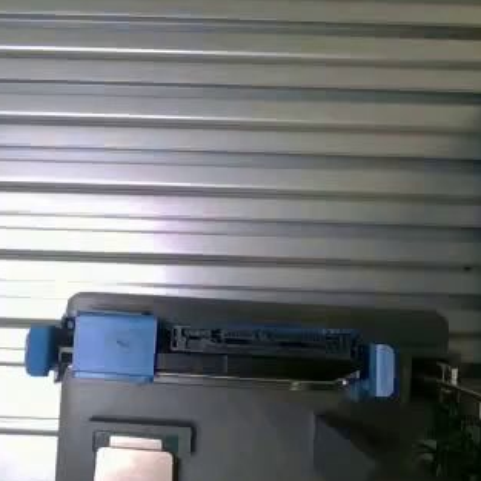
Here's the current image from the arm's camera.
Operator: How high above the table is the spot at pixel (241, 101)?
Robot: 0.0 cm
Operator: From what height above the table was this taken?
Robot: 34.7 cm
